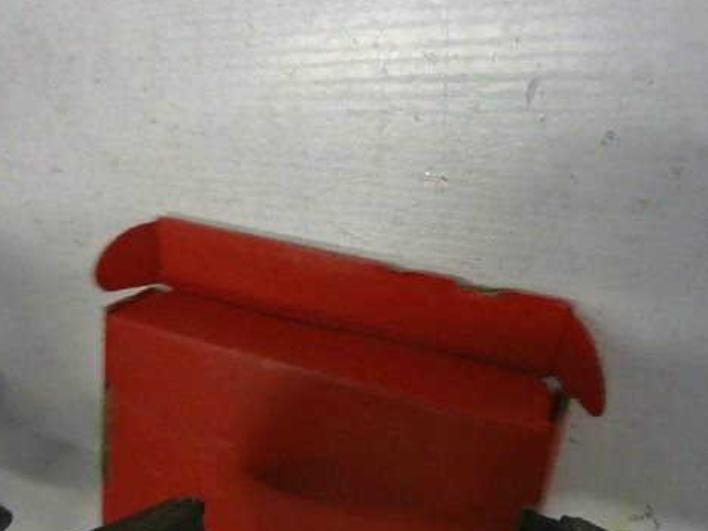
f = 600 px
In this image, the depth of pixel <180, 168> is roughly seventeen centimetres.
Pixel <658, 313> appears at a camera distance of fourteen centimetres.
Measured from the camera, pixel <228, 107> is sixteen centimetres away.
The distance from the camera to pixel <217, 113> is sixteen centimetres.
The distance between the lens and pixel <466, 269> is fifteen centimetres.
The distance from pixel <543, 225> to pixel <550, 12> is five centimetres.
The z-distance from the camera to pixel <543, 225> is fourteen centimetres.
